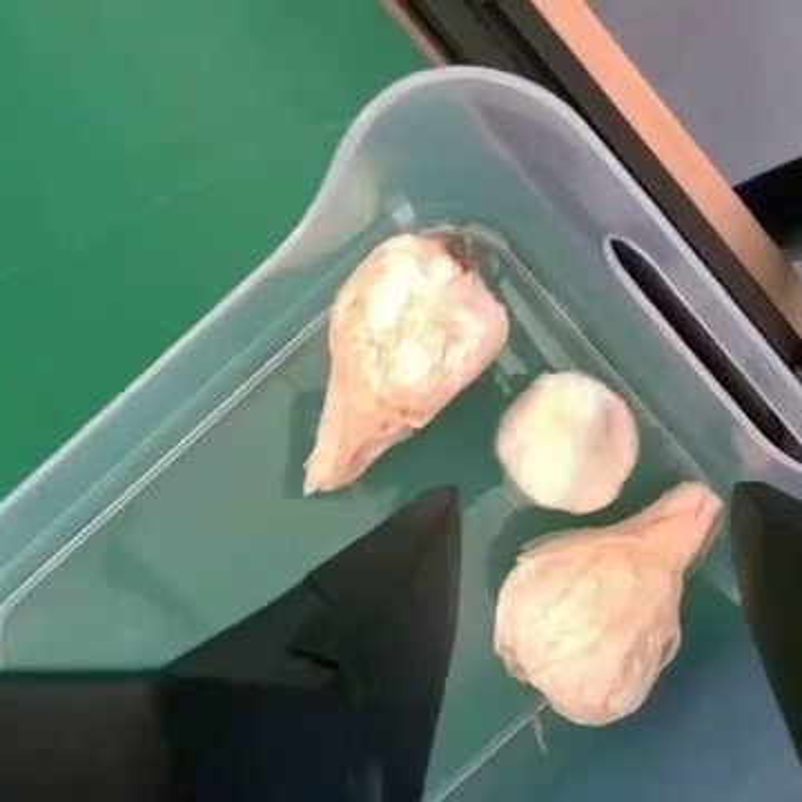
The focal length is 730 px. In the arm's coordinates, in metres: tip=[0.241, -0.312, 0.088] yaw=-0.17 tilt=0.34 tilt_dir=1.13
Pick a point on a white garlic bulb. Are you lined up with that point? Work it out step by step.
White garlic bulb: at (569, 444)
Going straight down, the gripper lands at: (537, 475)
Gap right in the image ≈ 0.006 m
Gap up in the image ≈ 0.007 m
Image right, in the arm's axes = (cos(yaw), sin(yaw)) = (cos(-0.17), sin(-0.17)) = (0.986, -0.169)
Image up, in the arm's axes = (-sin(yaw), cos(yaw)) = (0.169, 0.986)
Move = gap right * image right + gap up * image up = 0.006 * (0.986, -0.169) + 0.007 * (0.169, 0.986) = (0.007, 0.006) m
Target = tip + move = (0.241, -0.312) + (0.007, 0.006) = (0.248, -0.306) m
Length of the move = sqrt(0.007^2 + 0.006^2) = 0.009 m
Lined up (within 0.02 m)? 0.009 < 0.02, so yes
